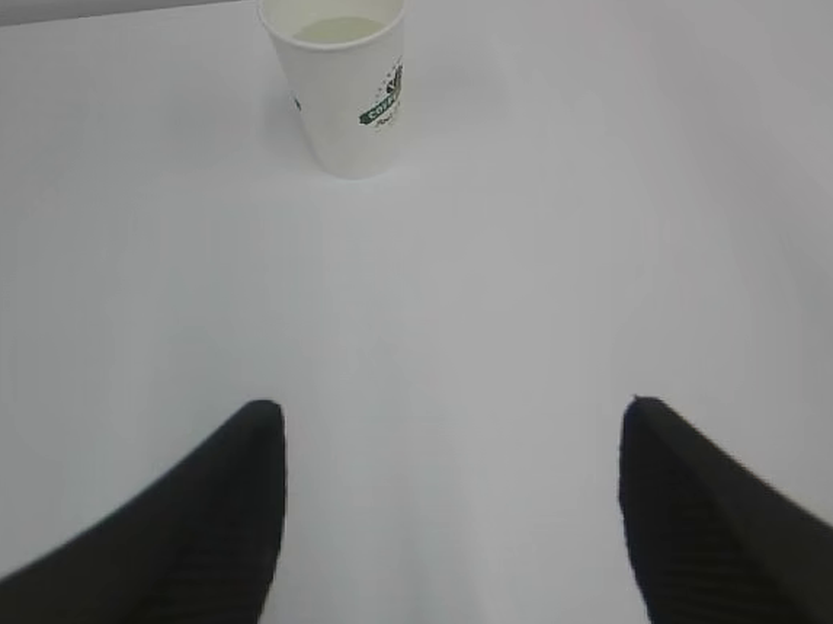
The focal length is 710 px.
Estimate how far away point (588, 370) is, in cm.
38.2
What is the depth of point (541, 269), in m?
0.425
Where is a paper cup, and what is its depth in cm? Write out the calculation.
Position in the image: (330, 15)
Edges: (284, 69), (401, 69)
Span in the image = 401 - 284 = 117 px
Actual span ≈ 6.7 cm
Distance = focal length · actual span / span in the image = 710 · 6.7 / 117 = 40.7 cm
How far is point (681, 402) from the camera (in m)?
0.369
